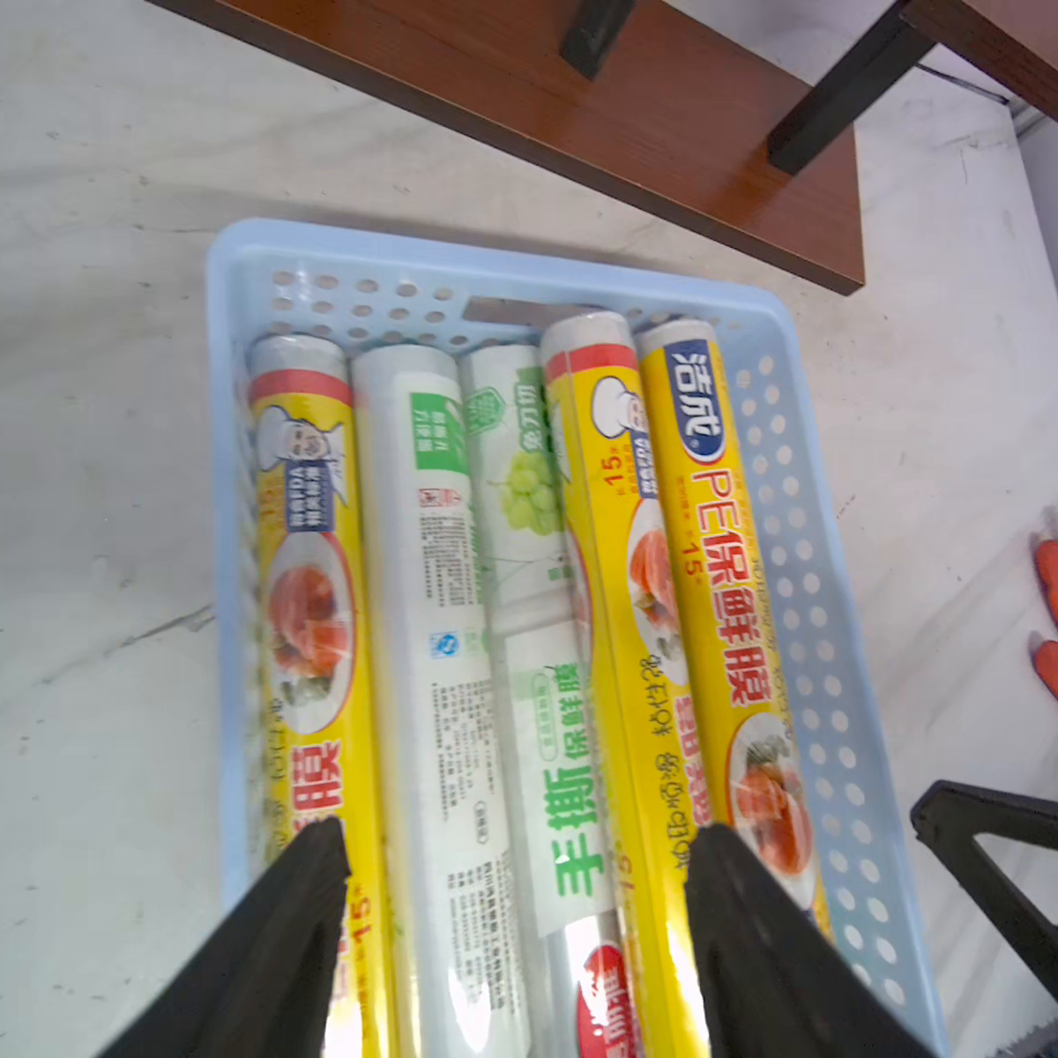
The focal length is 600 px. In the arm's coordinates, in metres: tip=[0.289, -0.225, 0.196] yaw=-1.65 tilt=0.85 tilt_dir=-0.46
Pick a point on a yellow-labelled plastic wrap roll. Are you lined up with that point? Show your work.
Yellow-labelled plastic wrap roll: at (601, 435)
Going straight down, the gripper lands at: (379, 779)
Gap right in the image ≈ 0.074 m
Gap up in the image ≈ 0.124 m
Image right, in the arm's axes = (cos(yaw), sin(yaw)) = (cos(-1.65), sin(-1.65)) = (-0.079, -0.997)
Image up, in the arm's axes = (-sin(yaw), cos(yaw)) = (0.997, -0.079)
Move = gap right · image right + gap up · image up = 0.074 · (-0.079, -0.997) + 0.124 · (0.997, -0.079) = (0.118, -0.084) m
Goal = tip + move = (0.289, -0.225) + (0.118, -0.084) = (0.407, -0.309) m
Distance to move = √(0.118² + (-0.084)²) = 0.145 m
Lined up (within 0.02 m)? 0.145 ≥ 0.02, so no
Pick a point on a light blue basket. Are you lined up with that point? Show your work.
Light blue basket: at (360, 288)
Going straight down, the gripper lands at: (379, 779)
Gap right in the image ≈ -0.026 m
Gap up in the image ≈ 0.162 m
Image right, in the arm's axes = (cos(yaw), sin(yaw)) = (cos(-1.65), sin(-1.65)) = (-0.079, -0.997)
Image up, in the arm's axes = (-sin(yaw), cos(yaw)) = (0.997, -0.079)
Move = gap right · image right + gap up · image up = -0.026 · (-0.079, -0.997) + 0.162 · (0.997, -0.079) = (0.164, 0.013) m
Goal = tip + move = (0.289, -0.225) + (0.164, 0.013) = (0.453, -0.212) m
Distance to move = √(0.164² + 0.013²) = 0.165 m
Lined up (within 0.02 m)? 0.165 ≥ 0.02, so no
